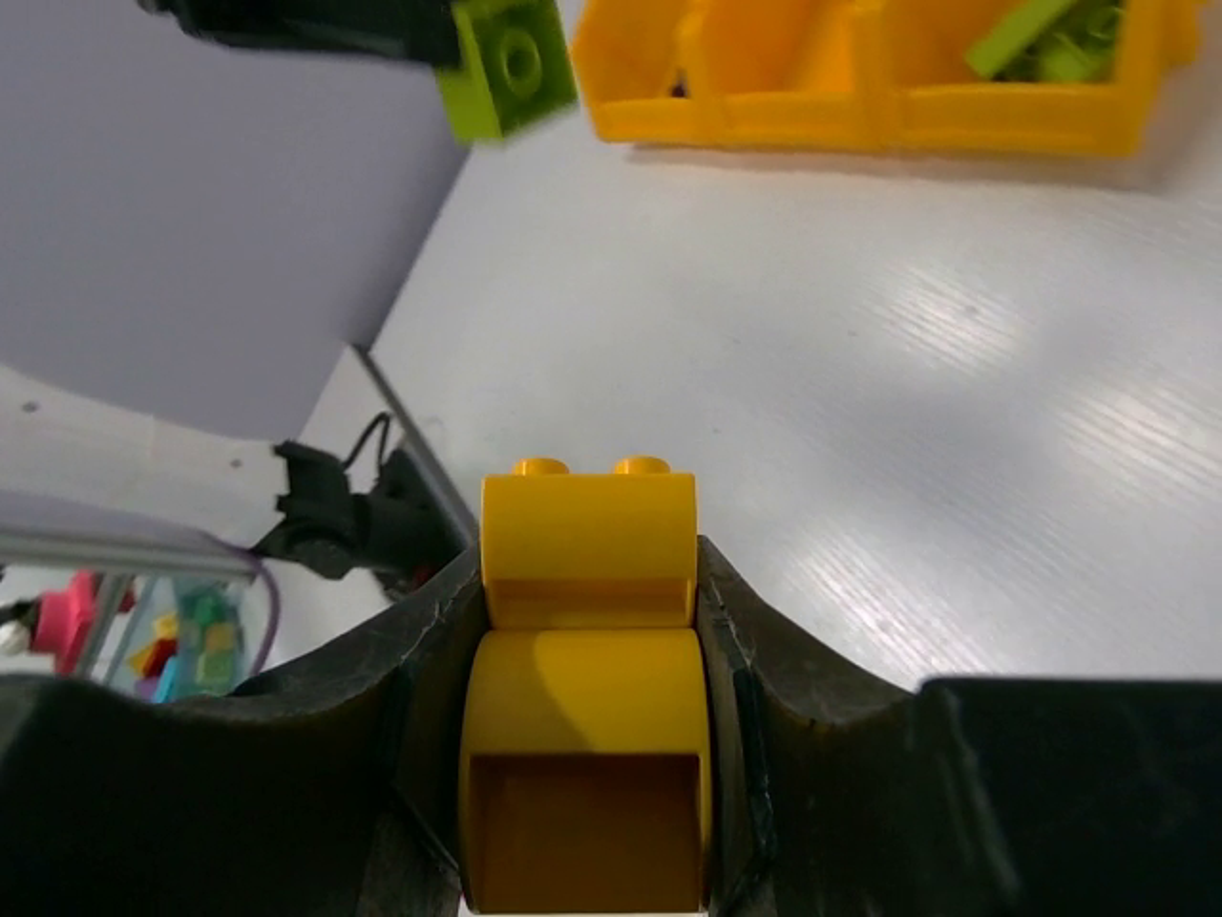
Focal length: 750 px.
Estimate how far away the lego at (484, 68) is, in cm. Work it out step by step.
True span ≈ 3.4 cm
Edge pixels: (439, 79), (565, 50)
Span in pixels = √((565 - 439)² + (79 - 50)²) = 129 px
Distance from the camera = focal length · true span / span in pixels = 750 · 3.4 / 129 = 19.8 cm
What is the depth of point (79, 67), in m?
0.60
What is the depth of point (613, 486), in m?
0.12
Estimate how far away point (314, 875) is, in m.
0.06
